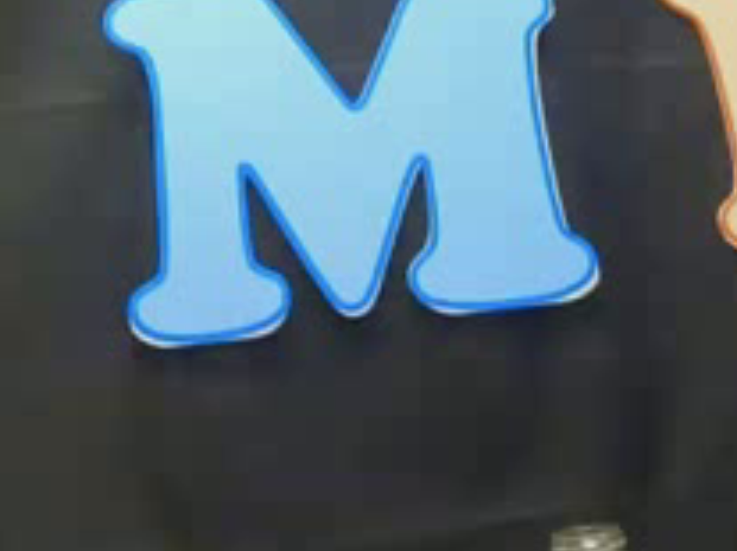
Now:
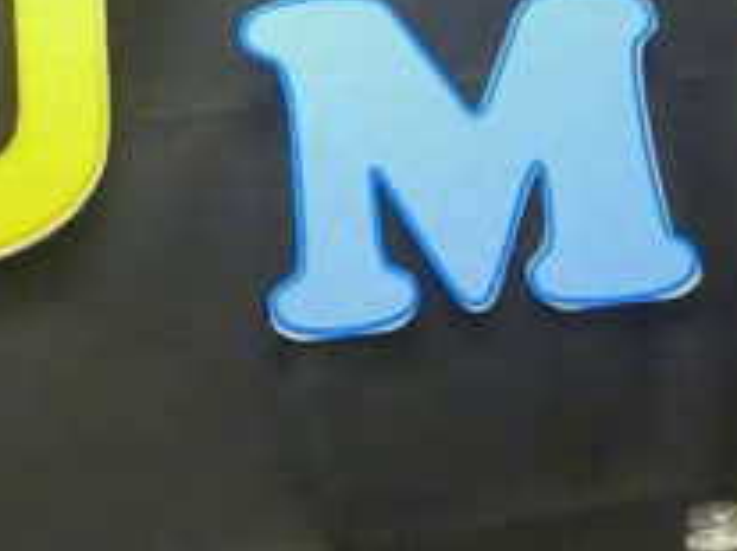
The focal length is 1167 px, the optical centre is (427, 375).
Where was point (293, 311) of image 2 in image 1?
[155, 315]
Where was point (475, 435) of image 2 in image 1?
[352, 448]
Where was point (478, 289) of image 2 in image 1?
[356, 292]
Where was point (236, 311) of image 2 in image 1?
[96, 314]
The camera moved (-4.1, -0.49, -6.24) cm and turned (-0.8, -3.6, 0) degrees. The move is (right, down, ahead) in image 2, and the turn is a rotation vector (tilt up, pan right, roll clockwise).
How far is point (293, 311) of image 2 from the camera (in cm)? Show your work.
In image 1: (155, 315)
Lens distortion: too large to triangulate
Depth by eye ≈ 88.4 cm
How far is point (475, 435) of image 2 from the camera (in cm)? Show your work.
In image 1: (352, 448)
Lens distortion: too large to triangulate
Depth by eye ≈ 90.7 cm
